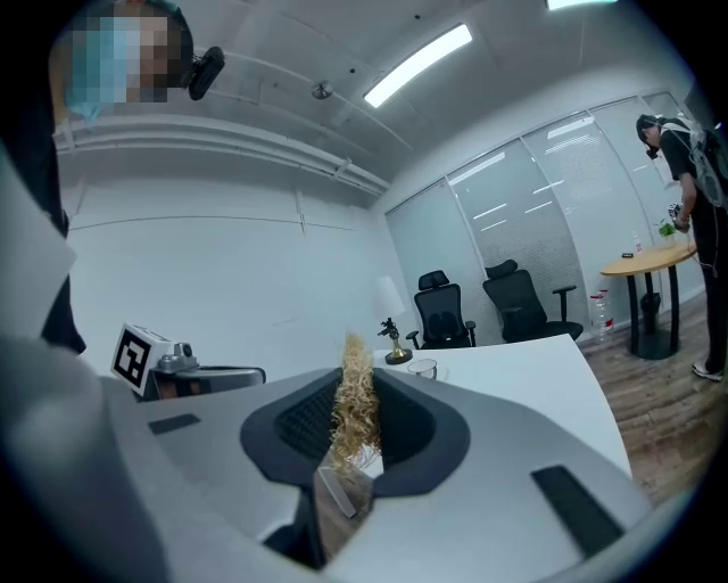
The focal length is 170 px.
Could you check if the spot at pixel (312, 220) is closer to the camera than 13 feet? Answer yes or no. yes
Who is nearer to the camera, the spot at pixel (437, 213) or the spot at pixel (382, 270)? the spot at pixel (437, 213)
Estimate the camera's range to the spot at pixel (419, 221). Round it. ~8 feet
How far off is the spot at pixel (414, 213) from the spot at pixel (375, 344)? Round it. ~6 feet
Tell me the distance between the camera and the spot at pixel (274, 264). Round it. ~5 feet
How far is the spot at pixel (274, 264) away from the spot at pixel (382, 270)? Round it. ~5 feet
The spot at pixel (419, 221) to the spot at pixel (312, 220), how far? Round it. ~5 feet
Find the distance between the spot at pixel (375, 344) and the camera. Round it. ~7 feet
